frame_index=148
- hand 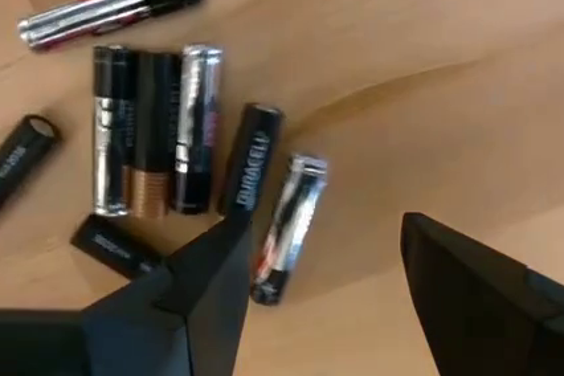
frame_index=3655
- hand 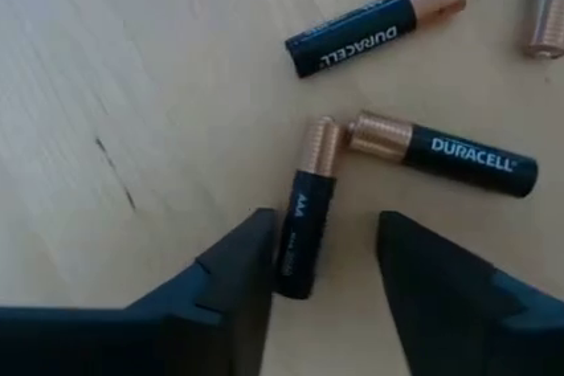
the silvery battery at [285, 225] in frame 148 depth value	11.3 cm
